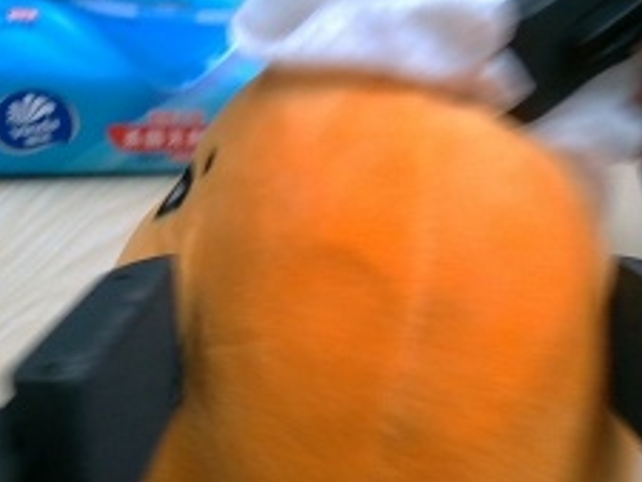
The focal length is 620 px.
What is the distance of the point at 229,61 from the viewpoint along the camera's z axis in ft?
0.960

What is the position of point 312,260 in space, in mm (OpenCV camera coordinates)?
(-1, 3, 101)

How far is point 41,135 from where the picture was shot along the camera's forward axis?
0.282m

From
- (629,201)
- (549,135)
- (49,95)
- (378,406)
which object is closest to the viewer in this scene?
(378,406)

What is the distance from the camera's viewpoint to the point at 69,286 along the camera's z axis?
0.797ft

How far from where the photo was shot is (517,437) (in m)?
0.082

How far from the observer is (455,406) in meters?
0.080

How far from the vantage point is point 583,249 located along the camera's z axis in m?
0.094

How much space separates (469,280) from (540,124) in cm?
6.4

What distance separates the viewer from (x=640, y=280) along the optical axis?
91 mm

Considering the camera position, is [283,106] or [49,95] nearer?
[283,106]

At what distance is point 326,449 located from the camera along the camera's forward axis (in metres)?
0.079

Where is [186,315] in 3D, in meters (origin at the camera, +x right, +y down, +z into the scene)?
(-0.020, 0.011, 0.094)

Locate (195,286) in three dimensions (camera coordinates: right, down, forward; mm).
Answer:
(-19, 7, 94)

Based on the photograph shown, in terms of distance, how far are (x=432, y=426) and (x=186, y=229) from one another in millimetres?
49

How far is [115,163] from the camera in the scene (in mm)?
299

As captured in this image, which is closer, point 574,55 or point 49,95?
point 574,55

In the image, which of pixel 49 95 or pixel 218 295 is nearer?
pixel 218 295

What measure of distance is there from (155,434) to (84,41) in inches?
9.48

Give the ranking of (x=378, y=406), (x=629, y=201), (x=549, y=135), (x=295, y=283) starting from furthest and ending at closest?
1. (x=629, y=201)
2. (x=549, y=135)
3. (x=295, y=283)
4. (x=378, y=406)

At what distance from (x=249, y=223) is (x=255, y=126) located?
1.9cm

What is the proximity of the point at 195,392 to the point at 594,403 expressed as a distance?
0.196ft

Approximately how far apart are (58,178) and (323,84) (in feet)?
0.745
